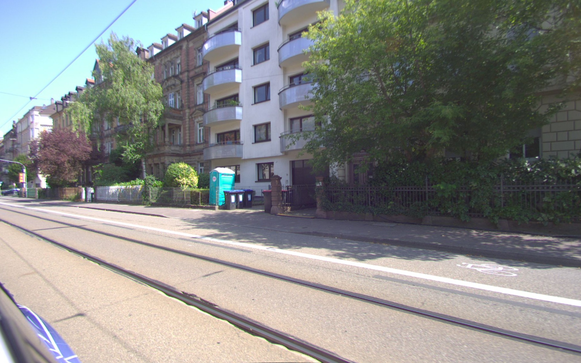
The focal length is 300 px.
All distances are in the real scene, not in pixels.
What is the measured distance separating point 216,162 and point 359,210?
17506mm

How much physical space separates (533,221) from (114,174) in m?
35.9

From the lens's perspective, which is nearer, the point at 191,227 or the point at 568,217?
the point at 568,217

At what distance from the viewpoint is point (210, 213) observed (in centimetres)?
1579

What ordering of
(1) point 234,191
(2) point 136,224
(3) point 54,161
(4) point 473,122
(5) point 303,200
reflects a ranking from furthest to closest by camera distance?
(3) point 54,161 > (1) point 234,191 > (5) point 303,200 > (2) point 136,224 > (4) point 473,122

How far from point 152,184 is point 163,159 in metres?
6.75

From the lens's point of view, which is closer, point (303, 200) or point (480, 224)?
point (480, 224)

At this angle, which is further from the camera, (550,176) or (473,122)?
(473,122)

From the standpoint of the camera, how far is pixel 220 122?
24.4 metres

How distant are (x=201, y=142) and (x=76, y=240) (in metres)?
23.0

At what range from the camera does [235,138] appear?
24.9m

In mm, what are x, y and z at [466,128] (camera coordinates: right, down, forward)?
(5287, -1484, 8864)

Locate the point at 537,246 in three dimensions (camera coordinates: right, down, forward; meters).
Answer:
(5.24, 1.33, 6.28)

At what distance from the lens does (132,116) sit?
25674mm

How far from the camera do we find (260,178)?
77.0 ft

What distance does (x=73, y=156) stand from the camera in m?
36.9

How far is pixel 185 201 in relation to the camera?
1921 cm

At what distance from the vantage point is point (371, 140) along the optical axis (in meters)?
12.2

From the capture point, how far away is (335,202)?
1197 cm

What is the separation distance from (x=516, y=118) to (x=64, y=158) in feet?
136

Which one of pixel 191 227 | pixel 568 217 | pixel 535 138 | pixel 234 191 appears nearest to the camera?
pixel 568 217

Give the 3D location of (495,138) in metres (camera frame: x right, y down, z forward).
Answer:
(6.07, -1.17, 8.73)

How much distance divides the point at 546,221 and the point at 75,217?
1954 cm
